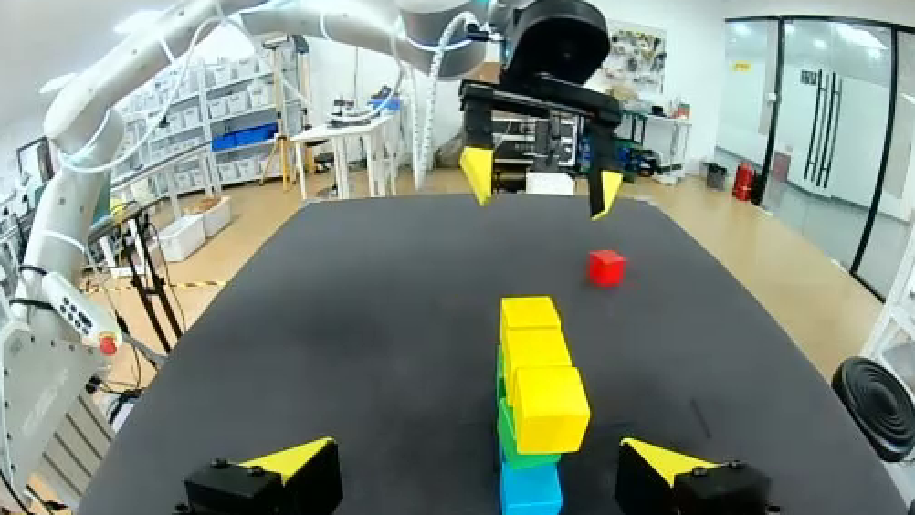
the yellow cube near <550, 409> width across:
3.3 cm
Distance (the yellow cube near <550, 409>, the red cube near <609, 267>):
29.2 cm
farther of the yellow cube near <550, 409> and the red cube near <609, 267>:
the red cube
